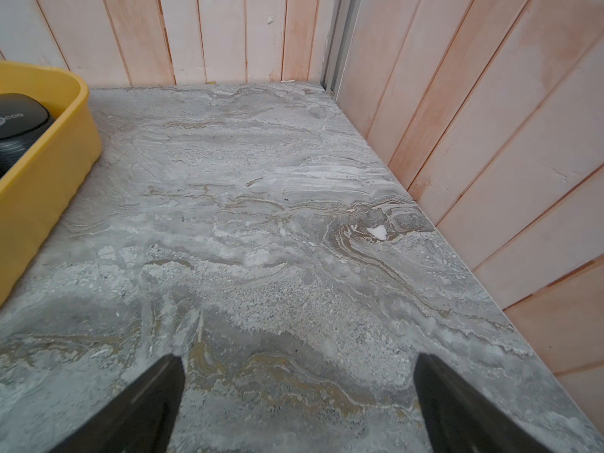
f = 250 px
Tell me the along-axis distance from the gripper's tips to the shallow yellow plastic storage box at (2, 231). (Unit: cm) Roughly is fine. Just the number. 8
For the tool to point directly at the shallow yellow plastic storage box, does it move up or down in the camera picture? up
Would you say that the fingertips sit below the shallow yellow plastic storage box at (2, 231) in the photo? yes
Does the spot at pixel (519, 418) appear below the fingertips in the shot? yes
